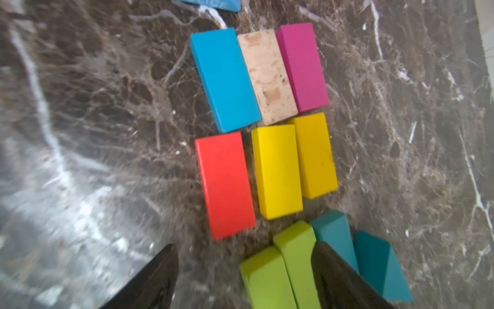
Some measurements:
Can you tell which is nearer the fingertips, the yellow brick near (x=276, y=171) or the teal brick near (x=331, y=232)? -> the yellow brick
Can you tell which is nearer the fingertips, the red brick near (x=224, y=185) or the pink brick near (x=302, y=66)? -> the red brick
Can you tell which is nearer the fingertips, the bare wood brick near (x=267, y=78) or the orange brick near (x=315, y=154)? -> the orange brick
Can you tell which is nearer the fingertips, the blue brick near (x=224, y=80) or the green brick near (x=296, y=254)? -> the green brick
